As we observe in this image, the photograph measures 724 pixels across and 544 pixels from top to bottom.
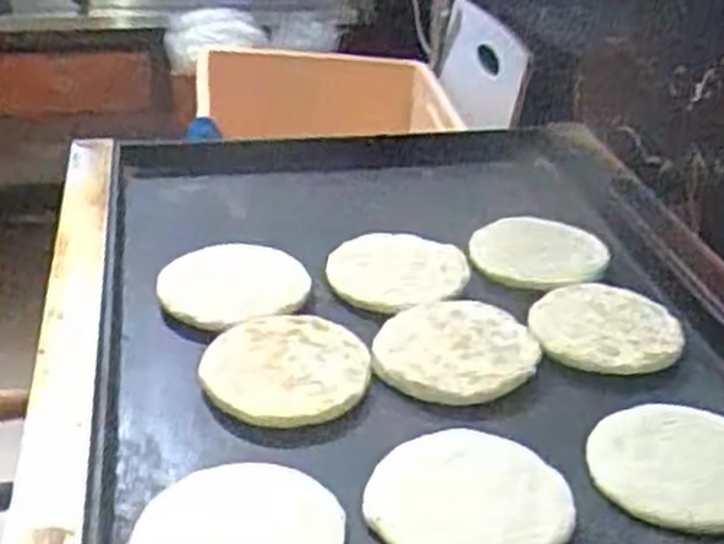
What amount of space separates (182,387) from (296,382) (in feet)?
0.279

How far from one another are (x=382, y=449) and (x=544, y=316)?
20.2 centimetres

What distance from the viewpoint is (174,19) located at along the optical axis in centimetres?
173.7

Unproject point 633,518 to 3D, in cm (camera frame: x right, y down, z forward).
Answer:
(17.6, 16.0, 62.0)

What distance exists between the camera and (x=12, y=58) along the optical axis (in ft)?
5.888

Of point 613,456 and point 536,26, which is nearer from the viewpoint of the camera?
point 613,456

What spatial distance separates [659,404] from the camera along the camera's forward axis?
28.01 inches

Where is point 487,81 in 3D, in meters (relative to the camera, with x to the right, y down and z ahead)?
(0.207, -0.313, 1.581)

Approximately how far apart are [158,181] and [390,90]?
0.649 metres

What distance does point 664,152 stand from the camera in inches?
38.30

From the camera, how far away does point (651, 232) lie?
3.100ft

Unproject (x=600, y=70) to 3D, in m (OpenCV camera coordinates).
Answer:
(0.352, -0.298, 1.413)

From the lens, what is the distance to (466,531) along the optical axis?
591mm

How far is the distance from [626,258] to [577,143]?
18.7cm

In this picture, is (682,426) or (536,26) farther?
(536,26)

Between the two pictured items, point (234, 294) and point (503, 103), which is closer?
point (234, 294)

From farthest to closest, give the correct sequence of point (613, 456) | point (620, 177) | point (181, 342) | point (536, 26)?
point (536, 26)
point (620, 177)
point (181, 342)
point (613, 456)

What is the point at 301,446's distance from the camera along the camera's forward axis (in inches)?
26.29

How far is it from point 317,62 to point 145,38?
348 mm

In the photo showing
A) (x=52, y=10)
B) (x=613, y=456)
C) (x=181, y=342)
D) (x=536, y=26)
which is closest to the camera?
(x=613, y=456)

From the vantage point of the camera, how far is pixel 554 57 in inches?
58.74

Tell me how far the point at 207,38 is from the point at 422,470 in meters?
1.246

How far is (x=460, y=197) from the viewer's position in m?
1.058
